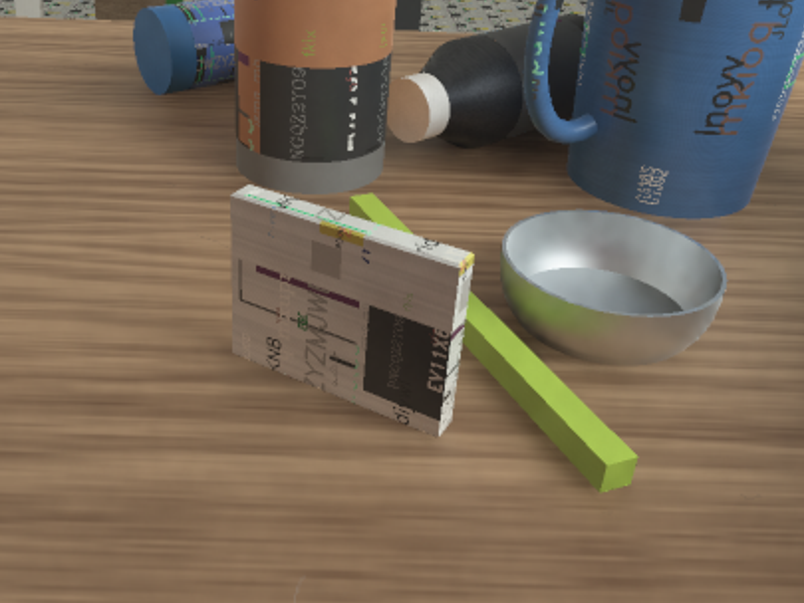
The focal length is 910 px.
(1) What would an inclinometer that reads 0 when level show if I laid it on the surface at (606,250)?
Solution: 71°
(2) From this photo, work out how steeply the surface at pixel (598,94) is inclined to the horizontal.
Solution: 87°
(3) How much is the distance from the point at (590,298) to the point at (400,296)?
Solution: 11.0 cm
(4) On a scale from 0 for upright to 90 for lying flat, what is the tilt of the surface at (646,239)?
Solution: 5°
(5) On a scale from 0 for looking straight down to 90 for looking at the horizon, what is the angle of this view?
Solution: 58°
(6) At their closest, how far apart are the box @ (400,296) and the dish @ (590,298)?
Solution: 4.9 cm
